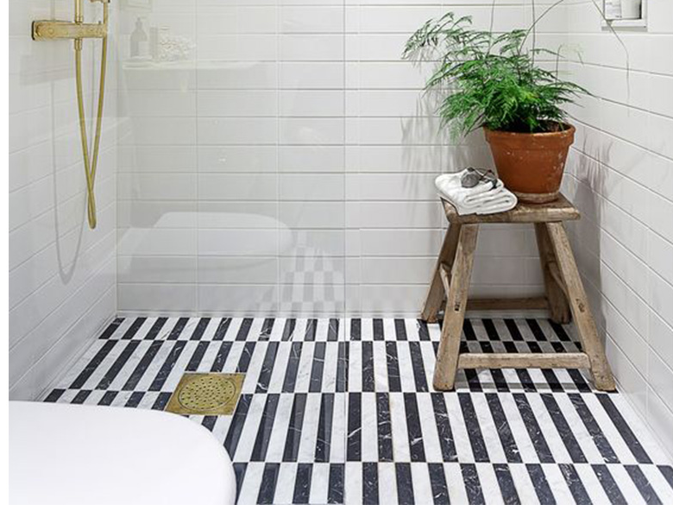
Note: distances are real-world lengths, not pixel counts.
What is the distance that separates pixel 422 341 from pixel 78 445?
157 centimetres

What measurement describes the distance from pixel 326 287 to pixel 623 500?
0.87m

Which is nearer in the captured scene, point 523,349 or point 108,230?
point 108,230

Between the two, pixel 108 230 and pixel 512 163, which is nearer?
pixel 108 230

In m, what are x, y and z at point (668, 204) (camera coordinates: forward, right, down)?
(2.00, 0.87, -0.13)

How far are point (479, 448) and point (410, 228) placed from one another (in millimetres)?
1059

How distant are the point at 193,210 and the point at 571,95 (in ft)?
5.49

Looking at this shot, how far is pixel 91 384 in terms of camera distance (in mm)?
1908

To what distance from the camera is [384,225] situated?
2.88 metres

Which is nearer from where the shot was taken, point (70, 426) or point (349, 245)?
point (70, 426)

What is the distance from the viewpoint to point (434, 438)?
210 cm

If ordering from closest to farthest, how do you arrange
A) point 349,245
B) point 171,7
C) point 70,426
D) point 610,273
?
point 70,426 < point 171,7 < point 349,245 < point 610,273

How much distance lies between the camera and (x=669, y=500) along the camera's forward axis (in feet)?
5.91

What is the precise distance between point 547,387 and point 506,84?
3.21ft

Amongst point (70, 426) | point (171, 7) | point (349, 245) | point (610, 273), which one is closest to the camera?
point (70, 426)

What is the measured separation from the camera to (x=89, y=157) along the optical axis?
1.78 meters

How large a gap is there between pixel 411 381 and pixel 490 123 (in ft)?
2.95

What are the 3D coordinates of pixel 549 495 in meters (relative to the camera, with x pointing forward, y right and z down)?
(1.83, 0.51, 0.58)

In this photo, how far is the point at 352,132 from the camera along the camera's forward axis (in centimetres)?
266

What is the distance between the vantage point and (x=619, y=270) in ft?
7.89

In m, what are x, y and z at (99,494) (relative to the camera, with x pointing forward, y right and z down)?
(1.18, -0.37, 0.37)

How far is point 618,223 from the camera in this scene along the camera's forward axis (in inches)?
94.7

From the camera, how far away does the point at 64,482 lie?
47.7 inches
